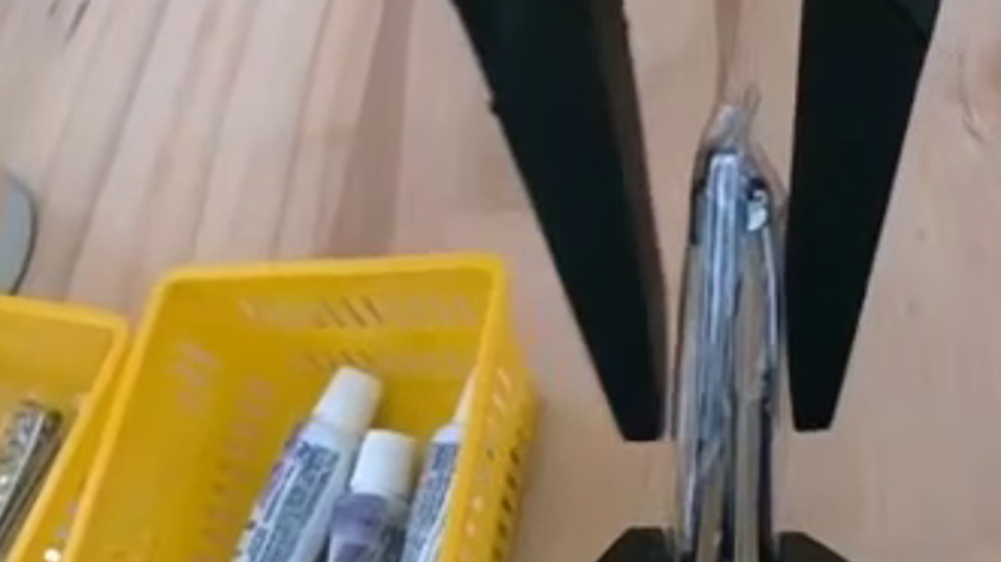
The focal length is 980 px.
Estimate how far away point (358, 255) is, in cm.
34.3
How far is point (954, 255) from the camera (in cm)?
28.0
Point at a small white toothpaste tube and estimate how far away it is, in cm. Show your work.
Location: (282, 539)
Opposite edges: (251, 518), (322, 546)
Apparent size = sqrt((322 - 251)**2 + (546 - 518)**2) = 76 px
True size ~ 2.1 cm
Depth = focal length * true size / apparent size = 980 * 2.1 / 76 = 27.1 cm
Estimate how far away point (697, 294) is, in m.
0.10
